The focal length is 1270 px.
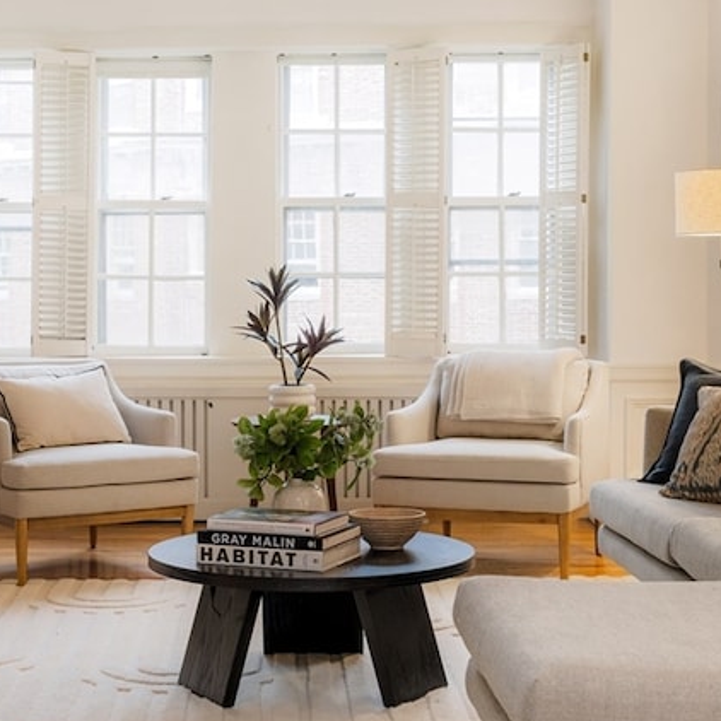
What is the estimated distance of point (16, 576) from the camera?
16.0 ft

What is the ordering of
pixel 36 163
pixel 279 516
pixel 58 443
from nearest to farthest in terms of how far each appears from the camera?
1. pixel 279 516
2. pixel 58 443
3. pixel 36 163

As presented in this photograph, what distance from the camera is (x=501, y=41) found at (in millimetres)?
6094

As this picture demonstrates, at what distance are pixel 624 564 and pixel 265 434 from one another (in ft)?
4.38

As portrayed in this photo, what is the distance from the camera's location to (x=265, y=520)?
3394mm

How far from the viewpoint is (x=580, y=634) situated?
234 centimetres

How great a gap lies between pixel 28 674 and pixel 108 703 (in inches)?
14.1

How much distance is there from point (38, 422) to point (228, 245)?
150cm

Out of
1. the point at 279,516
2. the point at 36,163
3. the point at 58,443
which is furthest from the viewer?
the point at 36,163

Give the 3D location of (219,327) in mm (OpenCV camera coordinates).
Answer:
(-681, -161, 6111)

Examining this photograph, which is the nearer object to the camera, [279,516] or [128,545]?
[279,516]

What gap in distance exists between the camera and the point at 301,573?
3316mm

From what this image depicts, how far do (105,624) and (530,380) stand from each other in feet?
7.29

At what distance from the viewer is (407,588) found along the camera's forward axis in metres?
3.47

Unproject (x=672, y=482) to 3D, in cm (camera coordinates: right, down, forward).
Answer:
(99, 39, 410)

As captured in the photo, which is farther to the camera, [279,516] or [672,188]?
[672,188]

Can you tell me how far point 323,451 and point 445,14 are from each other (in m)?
3.09

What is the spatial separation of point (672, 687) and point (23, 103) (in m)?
4.87

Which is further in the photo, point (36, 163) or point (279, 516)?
point (36, 163)

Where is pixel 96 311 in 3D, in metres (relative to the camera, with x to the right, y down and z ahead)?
(-1.29, -0.24, 6.14)

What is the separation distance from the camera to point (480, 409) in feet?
17.9

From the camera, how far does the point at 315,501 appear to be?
3716 mm

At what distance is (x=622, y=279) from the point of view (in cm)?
591
